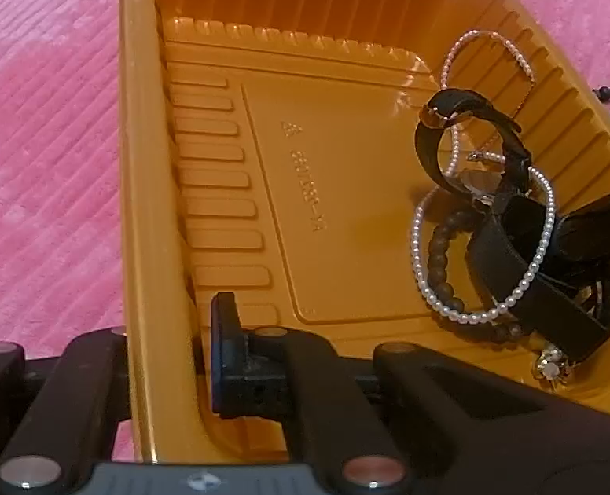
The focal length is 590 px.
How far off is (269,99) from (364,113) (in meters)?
0.049

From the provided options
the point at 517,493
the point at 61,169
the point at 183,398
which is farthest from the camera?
the point at 61,169

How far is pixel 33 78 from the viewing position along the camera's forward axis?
1.225ft

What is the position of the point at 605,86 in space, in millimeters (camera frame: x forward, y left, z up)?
(291, -174, 83)

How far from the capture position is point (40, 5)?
43.1 centimetres

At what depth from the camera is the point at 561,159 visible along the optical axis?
0.246 metres

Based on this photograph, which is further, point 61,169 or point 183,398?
point 61,169

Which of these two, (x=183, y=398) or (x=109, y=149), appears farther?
(x=109, y=149)

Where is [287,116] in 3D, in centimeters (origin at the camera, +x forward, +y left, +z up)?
(25.5, 0.7, 5.8)

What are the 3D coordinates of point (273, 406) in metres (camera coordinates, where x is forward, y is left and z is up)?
(0.102, 0.005, -0.029)

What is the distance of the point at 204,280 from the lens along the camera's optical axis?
191 mm

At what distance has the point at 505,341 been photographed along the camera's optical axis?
218 millimetres

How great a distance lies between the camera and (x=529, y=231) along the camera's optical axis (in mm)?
227

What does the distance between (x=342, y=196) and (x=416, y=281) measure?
46mm

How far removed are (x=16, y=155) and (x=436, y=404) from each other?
0.326m

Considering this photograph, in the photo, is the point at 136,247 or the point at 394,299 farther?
the point at 394,299

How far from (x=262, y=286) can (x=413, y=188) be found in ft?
0.303

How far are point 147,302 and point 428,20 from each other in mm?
268

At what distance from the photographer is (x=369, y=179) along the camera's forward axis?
25.0 cm

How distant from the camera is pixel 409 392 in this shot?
0.086m

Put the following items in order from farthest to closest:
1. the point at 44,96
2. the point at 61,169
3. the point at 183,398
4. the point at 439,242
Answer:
the point at 44,96 → the point at 61,169 → the point at 439,242 → the point at 183,398

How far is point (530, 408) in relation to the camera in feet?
0.262

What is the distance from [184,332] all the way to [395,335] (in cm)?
11.2
